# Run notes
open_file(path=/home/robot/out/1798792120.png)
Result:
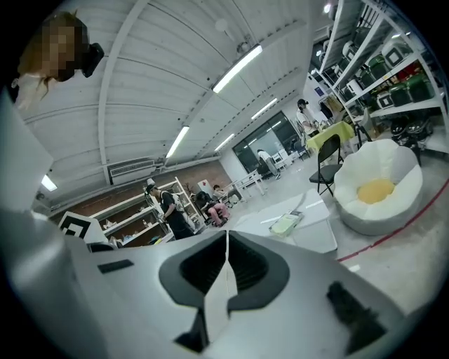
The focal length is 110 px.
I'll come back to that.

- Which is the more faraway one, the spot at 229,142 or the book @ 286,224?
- the spot at 229,142
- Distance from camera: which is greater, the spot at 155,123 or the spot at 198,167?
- the spot at 198,167
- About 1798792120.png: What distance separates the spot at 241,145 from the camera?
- roughly 5.09 m
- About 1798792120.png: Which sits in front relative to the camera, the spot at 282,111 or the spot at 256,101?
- the spot at 256,101
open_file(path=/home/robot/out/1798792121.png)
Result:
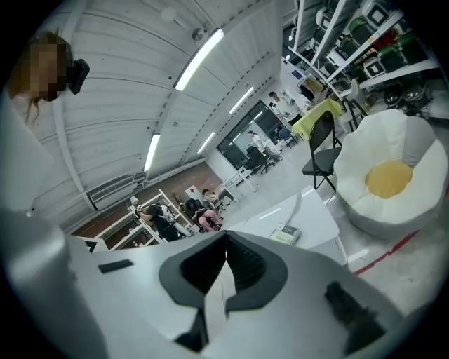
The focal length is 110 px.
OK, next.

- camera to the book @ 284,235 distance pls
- roughly 0.52 m
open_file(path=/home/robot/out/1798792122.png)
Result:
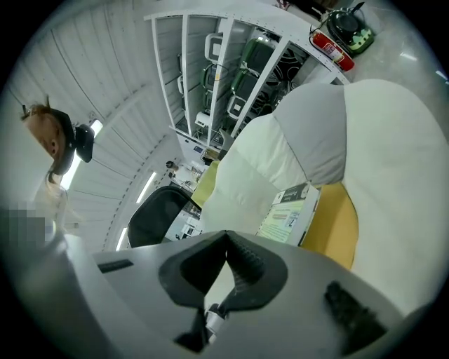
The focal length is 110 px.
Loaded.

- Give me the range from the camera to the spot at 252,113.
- roughly 1.72 m
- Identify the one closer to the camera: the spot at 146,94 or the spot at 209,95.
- the spot at 209,95
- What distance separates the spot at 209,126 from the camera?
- roughly 1.57 m
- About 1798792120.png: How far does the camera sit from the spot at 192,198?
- roughly 3.82 m
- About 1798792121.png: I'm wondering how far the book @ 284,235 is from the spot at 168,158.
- roughly 4.45 m
